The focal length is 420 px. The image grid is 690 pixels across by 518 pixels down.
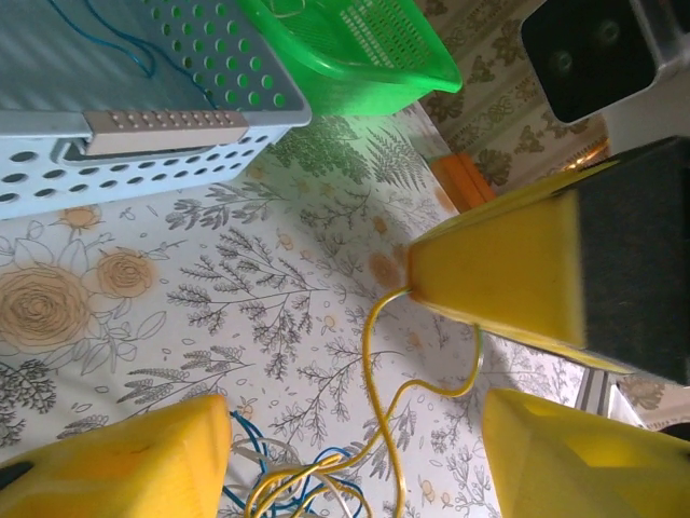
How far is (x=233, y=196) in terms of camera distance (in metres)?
0.300

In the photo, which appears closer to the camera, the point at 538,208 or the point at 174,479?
the point at 174,479

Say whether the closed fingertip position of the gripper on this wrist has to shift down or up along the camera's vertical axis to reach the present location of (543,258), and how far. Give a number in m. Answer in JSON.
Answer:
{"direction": "up", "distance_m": 0.035}

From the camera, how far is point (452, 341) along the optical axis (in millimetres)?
401

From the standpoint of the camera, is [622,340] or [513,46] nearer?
[622,340]

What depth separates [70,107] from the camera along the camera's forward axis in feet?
0.798

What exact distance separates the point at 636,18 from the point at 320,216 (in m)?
0.263

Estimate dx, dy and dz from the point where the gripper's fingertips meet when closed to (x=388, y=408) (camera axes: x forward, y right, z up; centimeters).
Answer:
(20.7, 2.7, -7.2)

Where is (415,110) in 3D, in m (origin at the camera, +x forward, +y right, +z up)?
(0.653, 0.104, 0.232)

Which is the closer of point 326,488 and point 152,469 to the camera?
point 152,469

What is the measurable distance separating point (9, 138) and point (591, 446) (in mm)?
175

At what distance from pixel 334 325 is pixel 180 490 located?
0.237 meters

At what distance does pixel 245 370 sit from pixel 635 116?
8.52 inches

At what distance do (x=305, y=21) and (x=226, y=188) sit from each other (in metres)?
0.335

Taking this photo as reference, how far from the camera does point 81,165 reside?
17.9 centimetres

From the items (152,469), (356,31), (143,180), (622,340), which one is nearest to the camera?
(152,469)

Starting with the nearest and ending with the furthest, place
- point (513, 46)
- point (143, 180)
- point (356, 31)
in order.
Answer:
point (143, 180)
point (356, 31)
point (513, 46)

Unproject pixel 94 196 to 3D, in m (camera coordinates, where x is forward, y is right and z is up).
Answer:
(0.216, -0.132, 0.032)

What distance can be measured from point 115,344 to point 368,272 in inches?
8.31

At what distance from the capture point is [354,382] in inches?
11.49

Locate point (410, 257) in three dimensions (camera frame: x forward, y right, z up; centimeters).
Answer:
(10.7, 1.6, 0.1)

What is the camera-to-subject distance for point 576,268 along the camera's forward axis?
3.52 inches

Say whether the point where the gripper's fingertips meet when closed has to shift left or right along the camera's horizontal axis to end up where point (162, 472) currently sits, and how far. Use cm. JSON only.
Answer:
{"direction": "left", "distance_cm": 3.0}

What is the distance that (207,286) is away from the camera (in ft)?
0.821

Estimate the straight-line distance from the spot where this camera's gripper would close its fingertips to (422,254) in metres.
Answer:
0.041

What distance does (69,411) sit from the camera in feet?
0.575

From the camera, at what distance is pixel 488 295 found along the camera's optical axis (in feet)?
0.316
